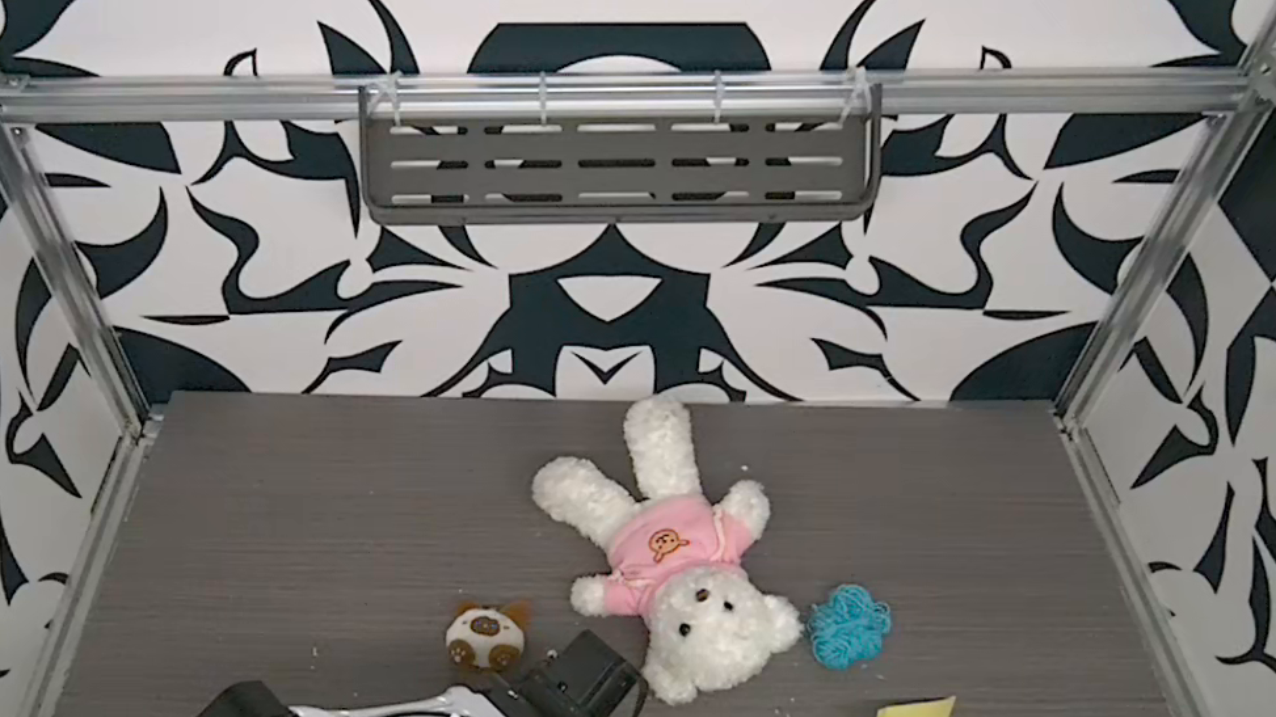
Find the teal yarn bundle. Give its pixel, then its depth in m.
(849, 631), 1.000 m
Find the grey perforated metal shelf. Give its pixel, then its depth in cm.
(539, 150), 95.5 cm
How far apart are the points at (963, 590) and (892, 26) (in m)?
0.559
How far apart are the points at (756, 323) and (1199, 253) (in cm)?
46.5
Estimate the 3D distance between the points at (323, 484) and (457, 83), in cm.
49.7
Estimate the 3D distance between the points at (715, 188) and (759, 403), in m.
0.323
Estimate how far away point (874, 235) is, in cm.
109.5
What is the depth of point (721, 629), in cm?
93.0
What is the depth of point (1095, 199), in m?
1.056
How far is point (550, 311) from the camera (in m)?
1.162
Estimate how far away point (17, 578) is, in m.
1.027
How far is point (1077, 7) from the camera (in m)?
0.906
